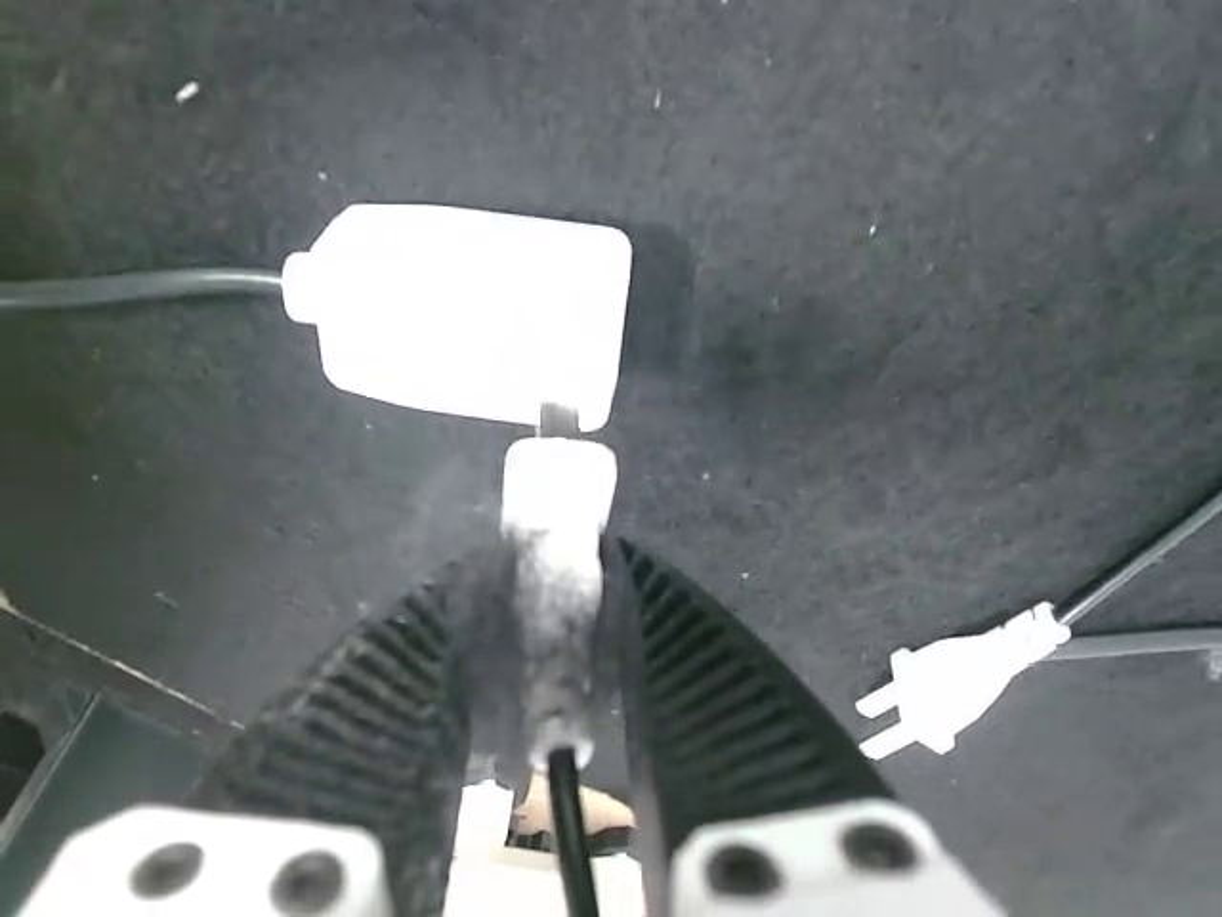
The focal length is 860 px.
The physical width of the outlet socket comes out to 1.3 inches.
In camera coordinates, the outlet socket has a depth of 5.3 inches.
Tip to tip, the outlet socket measures about 2.2 inches.
